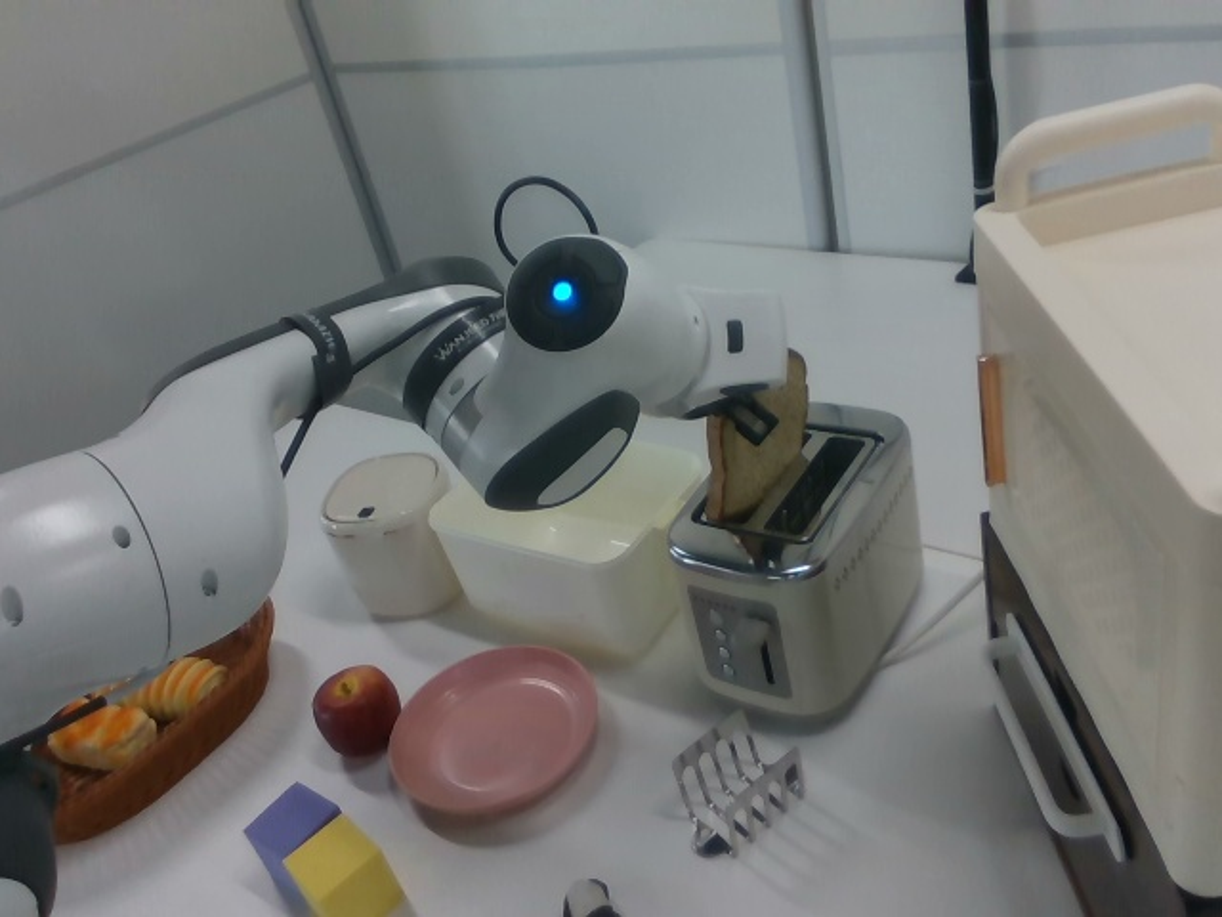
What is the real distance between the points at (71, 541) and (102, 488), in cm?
3.1
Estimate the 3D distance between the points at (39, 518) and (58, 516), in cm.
0.7
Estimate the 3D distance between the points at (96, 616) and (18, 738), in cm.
6.2
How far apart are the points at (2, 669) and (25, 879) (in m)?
0.085
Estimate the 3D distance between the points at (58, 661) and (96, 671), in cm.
2.1
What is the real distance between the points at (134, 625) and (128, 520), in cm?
4.6
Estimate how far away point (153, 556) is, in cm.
51.5
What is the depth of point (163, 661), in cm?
54.3
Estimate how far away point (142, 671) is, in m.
0.538
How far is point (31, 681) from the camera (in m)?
0.490
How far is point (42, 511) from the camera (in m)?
0.499
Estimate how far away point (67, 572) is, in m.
0.492
